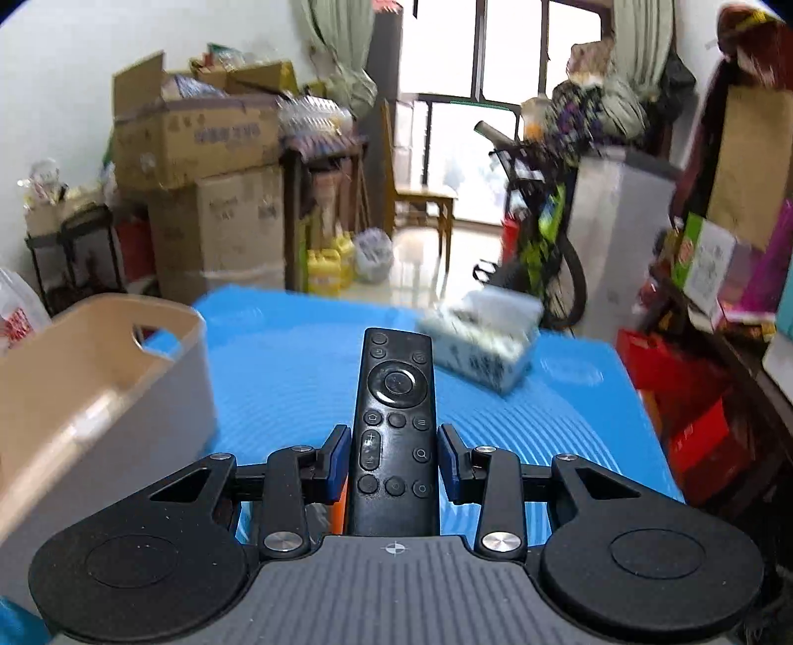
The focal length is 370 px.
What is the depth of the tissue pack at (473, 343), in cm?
43.6
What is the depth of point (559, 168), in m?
1.07
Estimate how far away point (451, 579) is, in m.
0.05
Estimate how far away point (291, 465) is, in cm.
8.6
